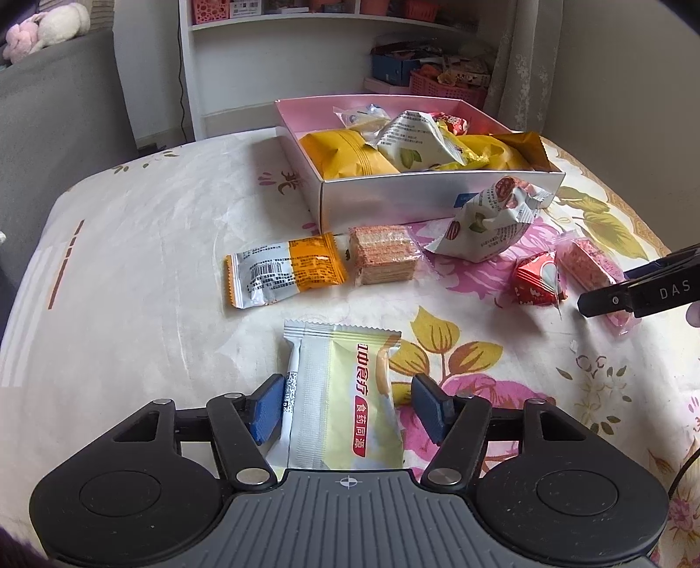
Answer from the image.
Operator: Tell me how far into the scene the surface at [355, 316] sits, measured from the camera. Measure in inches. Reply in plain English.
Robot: The camera is separated from the surface at [355, 316] by 7.6 in.
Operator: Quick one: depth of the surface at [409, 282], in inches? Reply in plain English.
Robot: Seen from the camera, the surface at [409, 282] lies at a depth of 8.4 in.
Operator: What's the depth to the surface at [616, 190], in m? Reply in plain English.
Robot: The camera is separated from the surface at [616, 190] by 0.701 m.
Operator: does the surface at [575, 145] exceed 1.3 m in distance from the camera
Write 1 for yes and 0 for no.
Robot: 0
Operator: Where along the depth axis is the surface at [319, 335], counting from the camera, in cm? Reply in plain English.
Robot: In camera coordinates, the surface at [319, 335] has a depth of 16.1 cm.
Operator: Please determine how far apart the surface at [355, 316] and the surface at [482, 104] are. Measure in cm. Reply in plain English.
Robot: From the surface at [355, 316] to the surface at [482, 104] it is 102.6 cm.
